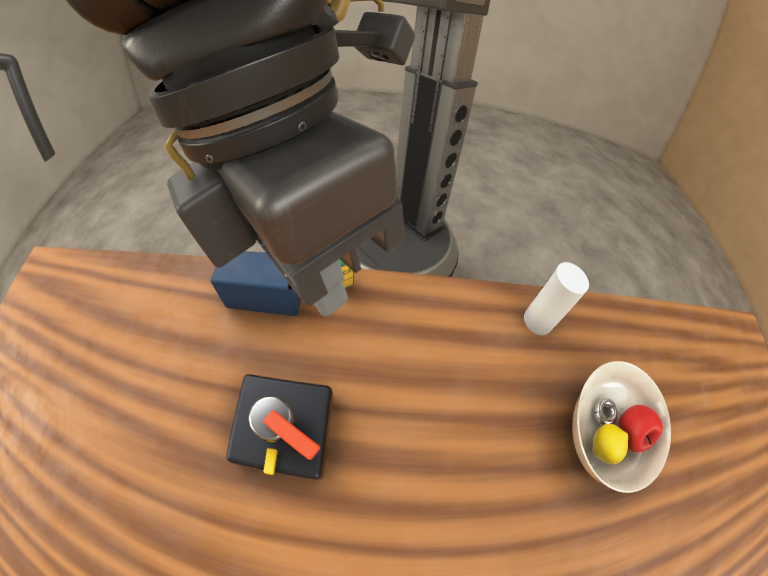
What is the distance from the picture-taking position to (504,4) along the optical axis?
2005mm

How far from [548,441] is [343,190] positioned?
35.3 cm

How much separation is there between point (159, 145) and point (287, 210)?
10.622 ft

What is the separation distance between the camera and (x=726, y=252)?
1.958m

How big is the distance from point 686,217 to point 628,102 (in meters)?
1.462

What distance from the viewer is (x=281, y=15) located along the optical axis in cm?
6.1

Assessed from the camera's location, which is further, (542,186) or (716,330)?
(542,186)

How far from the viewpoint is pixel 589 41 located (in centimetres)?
208.7

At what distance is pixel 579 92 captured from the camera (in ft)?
8.477

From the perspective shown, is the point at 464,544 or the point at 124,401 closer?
the point at 464,544

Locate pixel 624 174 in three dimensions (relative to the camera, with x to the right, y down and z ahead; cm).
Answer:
(243.5, -114.9, 247.5)

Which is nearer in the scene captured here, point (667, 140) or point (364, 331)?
point (364, 331)

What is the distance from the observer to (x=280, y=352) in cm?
34.9

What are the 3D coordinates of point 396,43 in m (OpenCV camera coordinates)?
(0.006, -0.117, 0.123)

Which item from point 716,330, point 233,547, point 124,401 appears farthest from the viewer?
point 716,330

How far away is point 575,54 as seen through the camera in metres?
2.250

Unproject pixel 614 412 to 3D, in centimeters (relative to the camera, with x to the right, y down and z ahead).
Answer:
(28.1, 15.2, 30.1)

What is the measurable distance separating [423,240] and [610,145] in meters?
3.329

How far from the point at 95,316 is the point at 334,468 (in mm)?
416

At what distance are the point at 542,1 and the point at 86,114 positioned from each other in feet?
15.671

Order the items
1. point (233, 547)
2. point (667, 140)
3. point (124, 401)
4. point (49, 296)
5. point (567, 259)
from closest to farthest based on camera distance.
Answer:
1. point (233, 547)
2. point (124, 401)
3. point (49, 296)
4. point (567, 259)
5. point (667, 140)

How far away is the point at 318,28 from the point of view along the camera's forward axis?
3.14 inches

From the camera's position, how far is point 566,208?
77.21 inches
